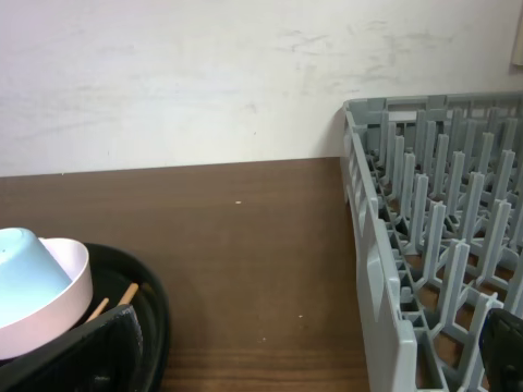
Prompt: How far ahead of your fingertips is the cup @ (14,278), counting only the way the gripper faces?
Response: 157 millimeters

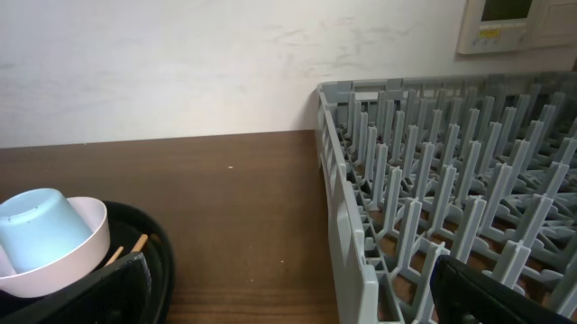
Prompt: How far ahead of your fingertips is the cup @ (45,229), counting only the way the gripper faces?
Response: 157 millimeters

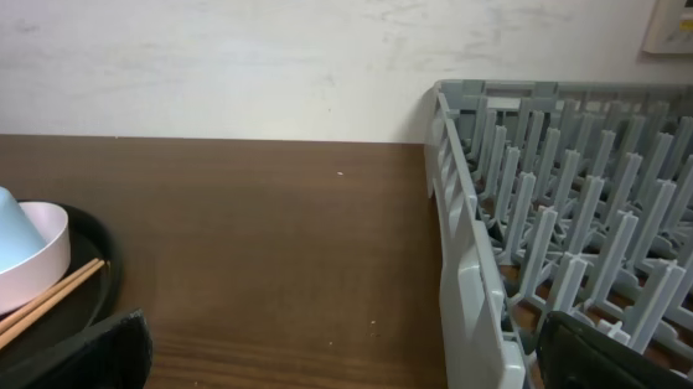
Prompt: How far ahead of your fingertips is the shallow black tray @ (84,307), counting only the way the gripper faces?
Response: 186 millimeters

